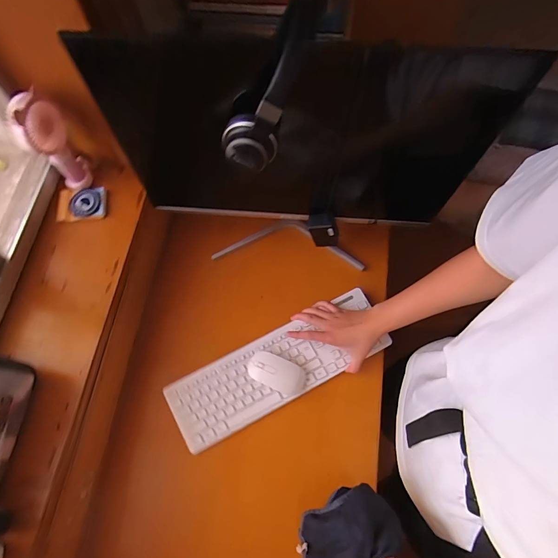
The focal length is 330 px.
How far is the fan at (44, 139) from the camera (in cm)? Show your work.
Opposite edges: (22, 91), (75, 191)
True size ≈ 19.1 cm
Apparent size = √((75 − 22)² + (191 − 91)²) = 113 px
Depth = focal length × true size ÷ apparent size = 330 × 19.1 ÷ 113 = 55.8 cm
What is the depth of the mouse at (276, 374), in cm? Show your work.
Opposite edges: (250, 358), (303, 388)
True size ≈ 11.5 cm
Apparent size = √((303 − 250)² + (388 − 358)²) = 61 px
Depth = focal length × true size ÷ apparent size = 330 × 11.5 ÷ 61 = 62.2 cm
